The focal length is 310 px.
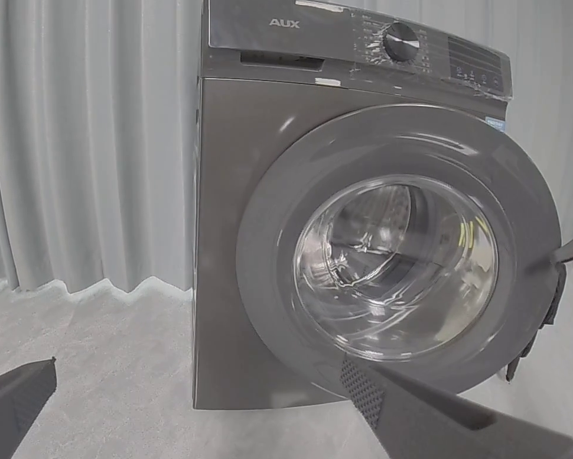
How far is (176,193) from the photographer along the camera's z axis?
36.28 inches

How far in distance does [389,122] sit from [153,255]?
878 millimetres

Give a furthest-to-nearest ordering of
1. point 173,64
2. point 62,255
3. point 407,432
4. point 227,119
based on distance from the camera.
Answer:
point 62,255 → point 173,64 → point 227,119 → point 407,432

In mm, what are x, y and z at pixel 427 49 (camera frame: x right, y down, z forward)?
(245, -278, 453)

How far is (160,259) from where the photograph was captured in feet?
3.360

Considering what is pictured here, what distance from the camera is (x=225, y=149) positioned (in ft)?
1.402

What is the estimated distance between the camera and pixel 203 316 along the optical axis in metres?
0.532

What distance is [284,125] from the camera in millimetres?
437

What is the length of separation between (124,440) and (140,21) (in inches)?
44.03

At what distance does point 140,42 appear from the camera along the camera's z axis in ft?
2.428

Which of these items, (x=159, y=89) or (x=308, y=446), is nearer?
(x=308, y=446)

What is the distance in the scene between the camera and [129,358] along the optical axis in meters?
0.752

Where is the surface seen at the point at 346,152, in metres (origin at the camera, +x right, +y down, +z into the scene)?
(0.092, -0.111, 0.461)

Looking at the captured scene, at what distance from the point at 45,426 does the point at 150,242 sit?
0.663 meters

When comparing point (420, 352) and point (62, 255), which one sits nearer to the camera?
point (420, 352)

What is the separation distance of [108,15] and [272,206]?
2.449 feet

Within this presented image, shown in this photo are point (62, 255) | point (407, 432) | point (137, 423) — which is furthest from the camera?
point (62, 255)

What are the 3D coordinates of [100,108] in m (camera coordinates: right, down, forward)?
(-0.535, -0.363, 0.750)

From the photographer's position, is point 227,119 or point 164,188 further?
point 164,188

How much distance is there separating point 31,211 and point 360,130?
3.340ft

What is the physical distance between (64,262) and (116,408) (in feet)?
1.842

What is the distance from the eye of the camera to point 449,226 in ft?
2.022

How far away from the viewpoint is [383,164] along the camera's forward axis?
1.584 ft
